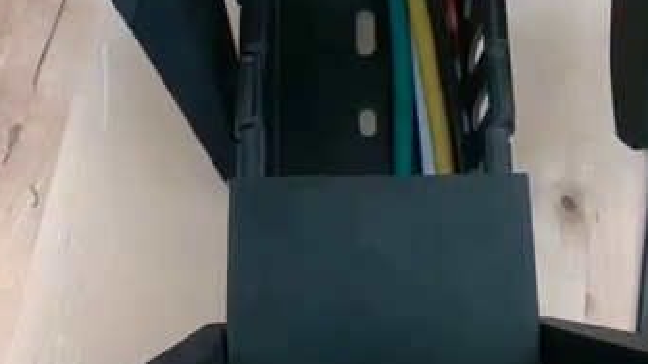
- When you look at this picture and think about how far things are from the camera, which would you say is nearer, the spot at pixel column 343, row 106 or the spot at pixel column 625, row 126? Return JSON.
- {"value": "spot at pixel column 625, row 126"}
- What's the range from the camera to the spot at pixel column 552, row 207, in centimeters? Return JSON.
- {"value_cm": 14.9}
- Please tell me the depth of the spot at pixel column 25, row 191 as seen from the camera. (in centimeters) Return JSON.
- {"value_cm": 15.2}
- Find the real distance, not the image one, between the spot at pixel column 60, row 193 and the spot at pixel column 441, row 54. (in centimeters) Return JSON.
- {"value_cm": 9.5}
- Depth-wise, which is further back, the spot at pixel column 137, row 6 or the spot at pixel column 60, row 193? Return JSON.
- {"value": "spot at pixel column 60, row 193"}
